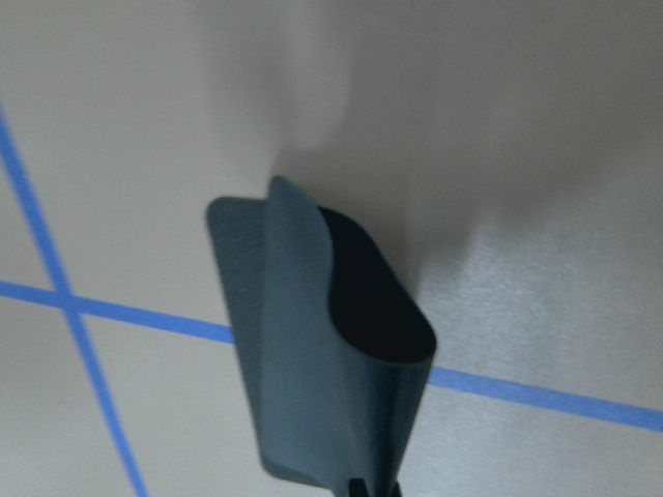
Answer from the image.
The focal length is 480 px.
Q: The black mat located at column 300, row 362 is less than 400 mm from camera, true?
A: Yep.
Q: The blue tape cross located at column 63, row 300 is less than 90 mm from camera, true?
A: Nope.
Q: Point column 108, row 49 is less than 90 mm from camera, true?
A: Nope.
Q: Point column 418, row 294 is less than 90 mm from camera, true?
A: Nope.
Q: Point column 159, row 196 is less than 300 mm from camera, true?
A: Yep.
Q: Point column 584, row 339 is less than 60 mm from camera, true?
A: Nope.
